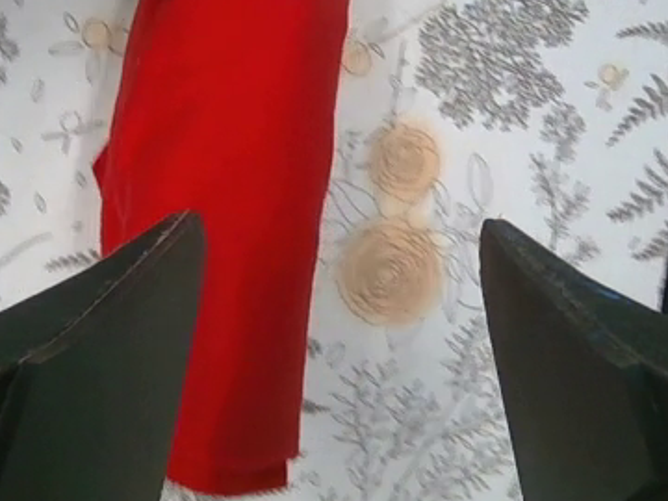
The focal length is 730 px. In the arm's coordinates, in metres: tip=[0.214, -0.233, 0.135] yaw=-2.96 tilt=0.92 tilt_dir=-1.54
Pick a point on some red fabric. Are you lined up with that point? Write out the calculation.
Red fabric: pixel (225, 101)
Going straight down, the gripper lands at: (303, 216)
Offset right in the picture ≈ -0.022 m
Offset up in the picture ≈ 0.030 m
Picture right, in the arm's axes = (cos(yaw), sin(yaw)) = (cos(-2.96), sin(-2.96)) = (-0.984, -0.181)
Picture up, in the arm's axes = (-sin(yaw), cos(yaw)) = (0.181, -0.984)
Move = offset right * picture right + offset up * picture up = -0.022 * (-0.984, -0.181) + 0.030 * (0.181, -0.984) = (0.027, -0.026) m
Goal = tip + move = (0.214, -0.233) + (0.027, -0.026) = (0.241, -0.259) m
Distance to move = sqrt(0.027^2 + (-0.026)^2) = 0.037 m
Lined up (within 0.02 m)? 0.037 >= 0.02, so no
